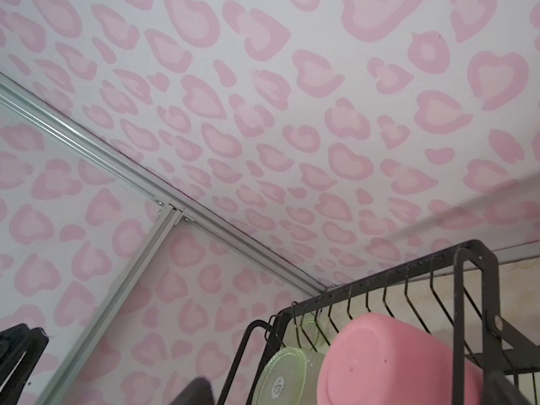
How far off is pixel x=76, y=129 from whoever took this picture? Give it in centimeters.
75.3 centimeters

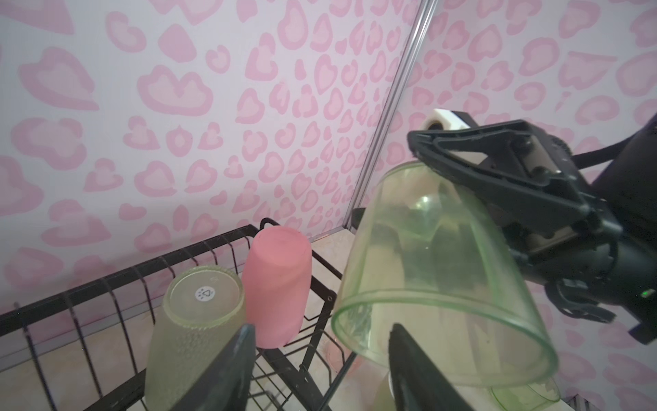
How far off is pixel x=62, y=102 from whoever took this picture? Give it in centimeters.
27.6 centimeters

